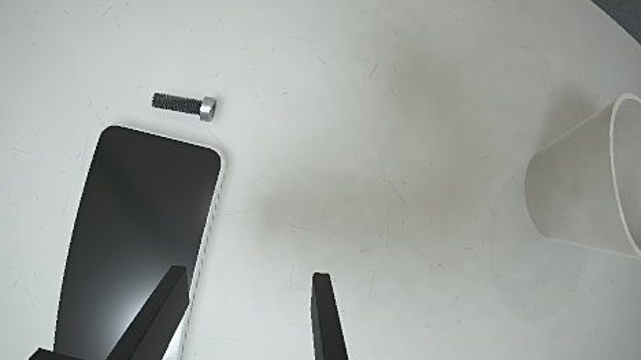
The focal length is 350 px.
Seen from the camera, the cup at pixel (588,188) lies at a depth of 14.2 cm.
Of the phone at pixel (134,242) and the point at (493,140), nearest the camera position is the phone at pixel (134,242).
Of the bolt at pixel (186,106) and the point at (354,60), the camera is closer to the bolt at pixel (186,106).
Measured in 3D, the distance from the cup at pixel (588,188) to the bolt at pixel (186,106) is 20.3 cm.
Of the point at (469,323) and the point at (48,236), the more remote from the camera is the point at (469,323).
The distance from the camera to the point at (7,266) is 13.2 cm.
